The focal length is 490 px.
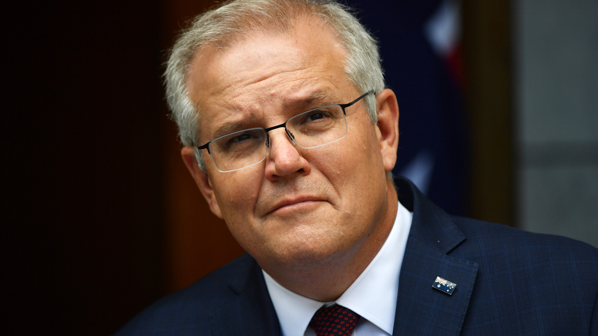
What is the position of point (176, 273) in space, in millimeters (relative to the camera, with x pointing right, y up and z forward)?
(-785, -679, 3135)

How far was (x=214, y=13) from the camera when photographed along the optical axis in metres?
2.00

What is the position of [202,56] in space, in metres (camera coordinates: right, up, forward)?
(-0.38, 0.44, 1.93)

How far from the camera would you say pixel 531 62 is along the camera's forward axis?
335 centimetres

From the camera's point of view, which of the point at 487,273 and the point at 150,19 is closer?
the point at 487,273

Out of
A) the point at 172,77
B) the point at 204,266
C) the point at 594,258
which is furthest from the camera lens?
the point at 204,266

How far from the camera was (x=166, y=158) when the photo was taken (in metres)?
3.11

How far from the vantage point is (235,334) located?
2.02m

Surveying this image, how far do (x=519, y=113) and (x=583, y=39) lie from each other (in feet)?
2.09

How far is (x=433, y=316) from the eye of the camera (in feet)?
5.50

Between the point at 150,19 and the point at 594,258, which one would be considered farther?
the point at 150,19

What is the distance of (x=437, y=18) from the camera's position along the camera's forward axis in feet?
10.6

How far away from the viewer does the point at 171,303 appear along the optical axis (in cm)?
225

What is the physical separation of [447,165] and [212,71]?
1.95 m

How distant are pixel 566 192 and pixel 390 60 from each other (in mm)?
1528

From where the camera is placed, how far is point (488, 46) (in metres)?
3.38

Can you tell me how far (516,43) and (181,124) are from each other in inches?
97.3

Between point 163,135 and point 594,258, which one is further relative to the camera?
point 163,135

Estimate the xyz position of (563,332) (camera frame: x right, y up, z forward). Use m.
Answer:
(0.85, -0.53, 1.57)

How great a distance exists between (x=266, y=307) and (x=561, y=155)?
96.0 inches

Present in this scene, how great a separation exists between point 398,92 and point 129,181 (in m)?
1.77

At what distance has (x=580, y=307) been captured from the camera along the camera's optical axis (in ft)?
5.24

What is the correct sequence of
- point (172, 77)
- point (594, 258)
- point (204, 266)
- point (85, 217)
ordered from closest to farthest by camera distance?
point (594, 258)
point (172, 77)
point (85, 217)
point (204, 266)
